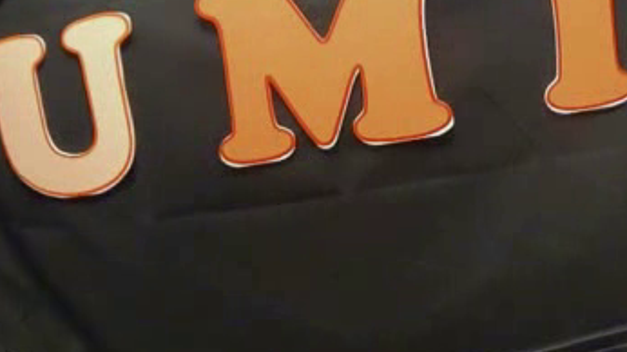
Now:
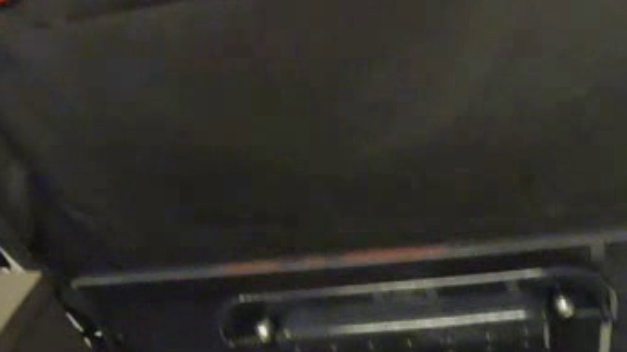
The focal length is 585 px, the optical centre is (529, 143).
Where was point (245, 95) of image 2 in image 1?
[325, 275]
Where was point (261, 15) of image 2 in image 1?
[336, 212]
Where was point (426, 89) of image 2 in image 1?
[468, 260]
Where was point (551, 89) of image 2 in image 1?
[558, 249]
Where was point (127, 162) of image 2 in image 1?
[216, 334]
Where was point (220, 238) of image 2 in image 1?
out of view
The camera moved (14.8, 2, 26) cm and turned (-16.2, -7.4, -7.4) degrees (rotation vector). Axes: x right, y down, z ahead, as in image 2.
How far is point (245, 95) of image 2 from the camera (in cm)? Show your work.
Same point in image 1: (325, 275)
Lens distortion: too large to triangulate
Estimated depth ~ 70.7 cm
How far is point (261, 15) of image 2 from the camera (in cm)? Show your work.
Same point in image 1: (336, 212)
Lens distortion: too large to triangulate
Estimated depth ~ 66.4 cm
